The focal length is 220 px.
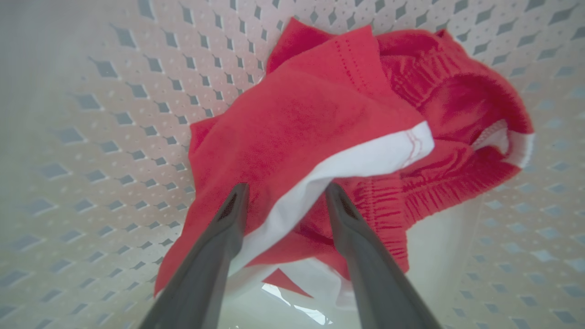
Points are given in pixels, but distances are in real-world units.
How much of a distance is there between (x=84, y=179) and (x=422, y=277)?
19.1cm

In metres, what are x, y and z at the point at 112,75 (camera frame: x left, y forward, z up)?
(0.073, 0.088, 0.034)

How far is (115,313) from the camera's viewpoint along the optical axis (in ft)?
0.418

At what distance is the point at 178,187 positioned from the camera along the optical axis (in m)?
0.149

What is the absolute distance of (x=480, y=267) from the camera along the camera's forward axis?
0.113 meters

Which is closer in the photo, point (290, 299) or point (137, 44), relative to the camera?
point (137, 44)

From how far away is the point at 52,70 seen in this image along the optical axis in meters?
0.069

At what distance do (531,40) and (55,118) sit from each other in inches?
7.44

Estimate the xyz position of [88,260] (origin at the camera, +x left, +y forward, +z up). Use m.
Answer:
(0.105, 0.109, -0.053)

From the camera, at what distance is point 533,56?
9.0 centimetres

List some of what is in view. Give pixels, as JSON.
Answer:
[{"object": "red clothing", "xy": [297, 114]}]

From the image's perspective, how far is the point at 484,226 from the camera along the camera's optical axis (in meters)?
0.118

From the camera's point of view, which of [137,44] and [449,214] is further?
[449,214]

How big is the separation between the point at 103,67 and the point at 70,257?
0.089m

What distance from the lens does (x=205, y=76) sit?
0.133 m

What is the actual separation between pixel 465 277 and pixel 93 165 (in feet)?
0.640

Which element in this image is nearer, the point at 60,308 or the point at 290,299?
the point at 60,308

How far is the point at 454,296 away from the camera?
4.71 inches
